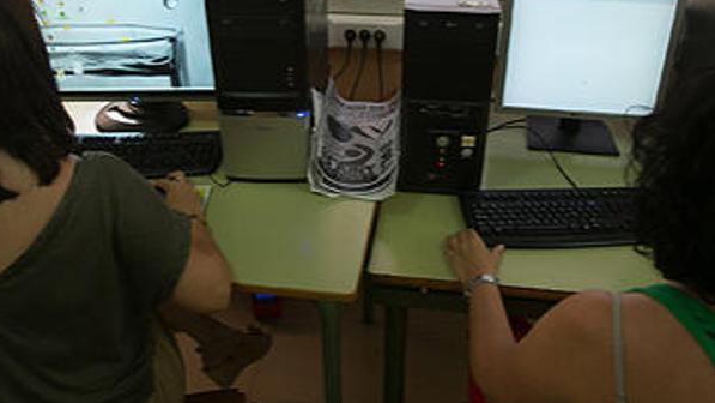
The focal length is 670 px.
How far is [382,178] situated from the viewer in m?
1.42

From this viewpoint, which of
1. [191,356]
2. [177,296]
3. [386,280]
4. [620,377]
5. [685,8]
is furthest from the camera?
[191,356]

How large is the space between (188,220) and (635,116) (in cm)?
106

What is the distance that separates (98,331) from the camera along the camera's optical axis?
3.13 ft

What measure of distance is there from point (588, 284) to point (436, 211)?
0.35 meters

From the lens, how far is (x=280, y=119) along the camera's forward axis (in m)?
1.40

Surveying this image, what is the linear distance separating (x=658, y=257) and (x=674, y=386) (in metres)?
0.17

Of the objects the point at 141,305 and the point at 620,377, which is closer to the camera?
the point at 620,377

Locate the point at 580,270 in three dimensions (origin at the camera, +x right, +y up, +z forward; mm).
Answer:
(410, -127, 1210)

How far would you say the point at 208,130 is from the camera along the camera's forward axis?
1.74 meters

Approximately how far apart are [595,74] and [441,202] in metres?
0.48

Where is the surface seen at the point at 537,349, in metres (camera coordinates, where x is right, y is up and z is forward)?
(0.22, -0.18, 0.79)

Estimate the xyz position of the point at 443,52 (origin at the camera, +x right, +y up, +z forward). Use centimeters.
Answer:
(16, 28, 128)

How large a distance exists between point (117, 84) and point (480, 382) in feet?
3.86

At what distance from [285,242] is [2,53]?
0.58 metres

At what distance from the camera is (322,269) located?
1192mm

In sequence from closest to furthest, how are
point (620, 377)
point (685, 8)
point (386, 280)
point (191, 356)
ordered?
point (620, 377) → point (386, 280) → point (685, 8) → point (191, 356)

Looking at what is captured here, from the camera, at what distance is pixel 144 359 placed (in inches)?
42.1

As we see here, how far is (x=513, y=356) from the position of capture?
2.77 ft

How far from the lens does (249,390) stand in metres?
1.91

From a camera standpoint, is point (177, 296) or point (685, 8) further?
point (685, 8)

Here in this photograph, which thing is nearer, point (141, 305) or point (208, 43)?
point (141, 305)

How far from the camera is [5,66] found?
2.79ft
